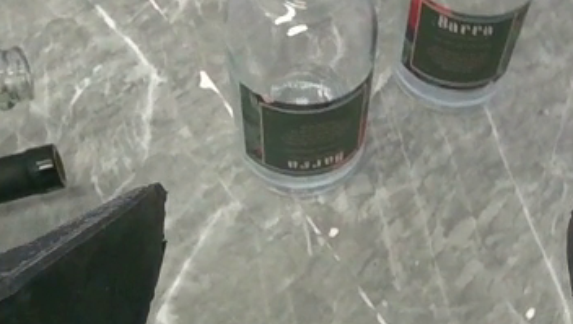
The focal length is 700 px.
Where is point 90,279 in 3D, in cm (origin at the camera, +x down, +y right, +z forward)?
(1.8, -3.1, 11.9)

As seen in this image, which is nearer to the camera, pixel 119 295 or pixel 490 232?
pixel 119 295

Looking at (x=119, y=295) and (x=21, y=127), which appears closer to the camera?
(x=119, y=295)

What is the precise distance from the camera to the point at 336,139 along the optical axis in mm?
448

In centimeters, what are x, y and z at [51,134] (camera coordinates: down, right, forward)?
(-2.1, -16.7, 53.8)

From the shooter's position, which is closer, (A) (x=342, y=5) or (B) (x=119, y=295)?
(B) (x=119, y=295)

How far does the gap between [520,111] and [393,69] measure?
0.108 meters

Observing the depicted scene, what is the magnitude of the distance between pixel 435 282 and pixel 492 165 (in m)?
0.107

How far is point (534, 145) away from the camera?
1.722 feet

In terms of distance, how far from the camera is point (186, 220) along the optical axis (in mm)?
498

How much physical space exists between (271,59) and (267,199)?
5.30 inches

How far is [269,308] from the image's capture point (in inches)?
18.22

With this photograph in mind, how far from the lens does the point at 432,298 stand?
0.462 metres

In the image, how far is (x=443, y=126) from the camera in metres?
0.537

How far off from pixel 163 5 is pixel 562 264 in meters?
0.383

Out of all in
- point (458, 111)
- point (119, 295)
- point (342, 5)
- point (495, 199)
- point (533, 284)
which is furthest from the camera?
point (458, 111)

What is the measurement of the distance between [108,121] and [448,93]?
0.834 ft

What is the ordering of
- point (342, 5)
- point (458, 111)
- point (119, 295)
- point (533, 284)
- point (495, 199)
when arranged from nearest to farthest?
point (119, 295), point (342, 5), point (533, 284), point (495, 199), point (458, 111)

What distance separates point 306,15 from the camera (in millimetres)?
390

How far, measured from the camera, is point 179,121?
0.544 metres

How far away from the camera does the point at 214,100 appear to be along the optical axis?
553mm

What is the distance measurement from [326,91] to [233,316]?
157mm

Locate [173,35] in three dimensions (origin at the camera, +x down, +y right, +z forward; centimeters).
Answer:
(-10.4, -9.0, 58.9)
